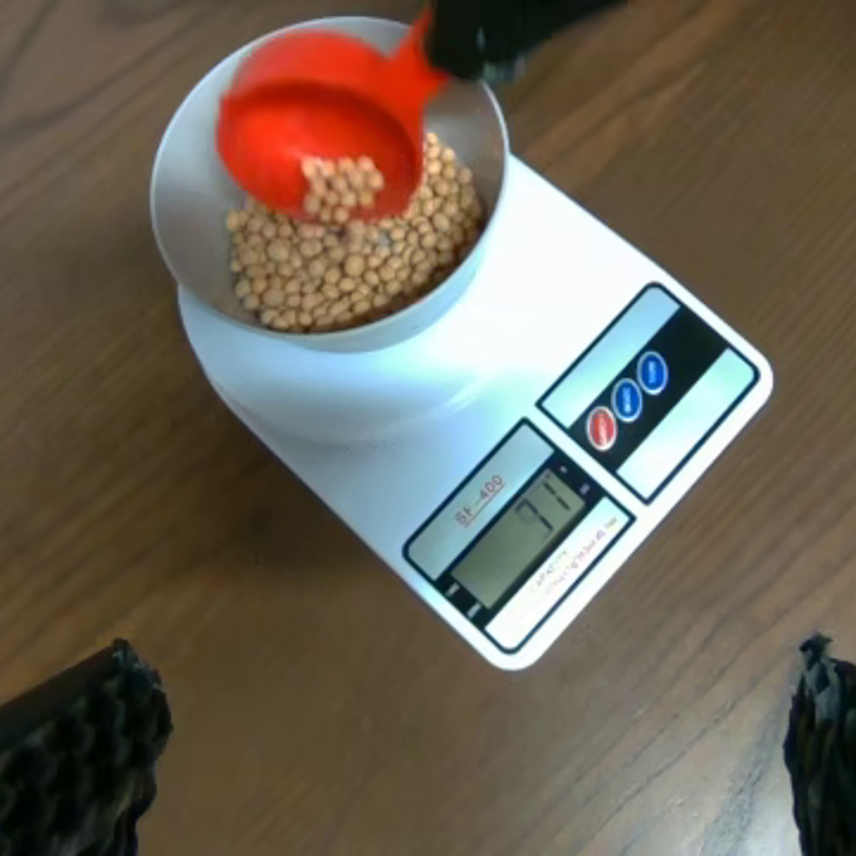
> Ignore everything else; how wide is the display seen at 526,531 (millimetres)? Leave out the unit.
20
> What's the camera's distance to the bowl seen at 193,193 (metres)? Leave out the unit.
0.268
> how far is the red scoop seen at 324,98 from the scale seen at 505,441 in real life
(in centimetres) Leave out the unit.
13.0
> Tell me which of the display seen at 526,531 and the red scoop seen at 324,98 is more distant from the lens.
display
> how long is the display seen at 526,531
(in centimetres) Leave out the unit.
5.2
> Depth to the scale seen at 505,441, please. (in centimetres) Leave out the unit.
28.6
